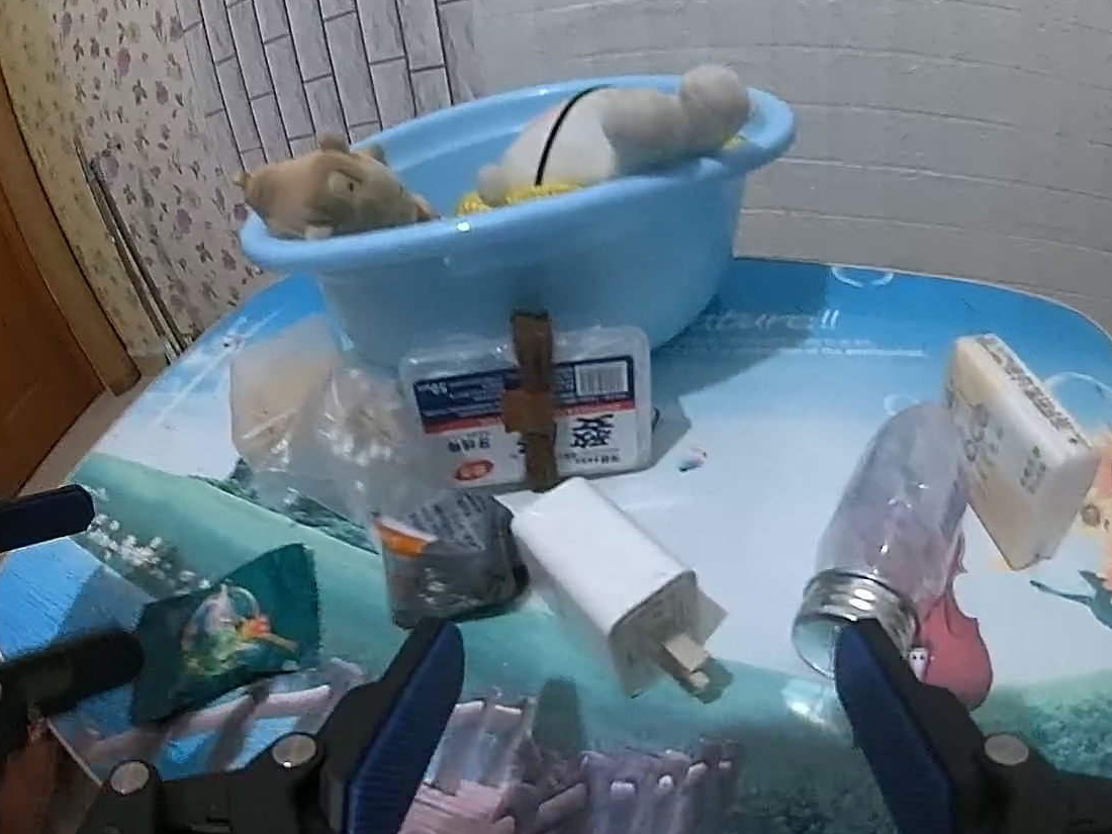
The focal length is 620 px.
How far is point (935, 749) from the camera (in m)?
0.07
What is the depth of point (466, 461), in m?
0.20
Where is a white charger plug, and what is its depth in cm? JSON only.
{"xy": [637, 605], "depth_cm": 13.4}
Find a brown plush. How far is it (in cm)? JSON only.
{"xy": [334, 189], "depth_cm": 18.1}
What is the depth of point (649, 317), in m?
0.23
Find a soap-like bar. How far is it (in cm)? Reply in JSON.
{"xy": [1030, 458], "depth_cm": 15.1}
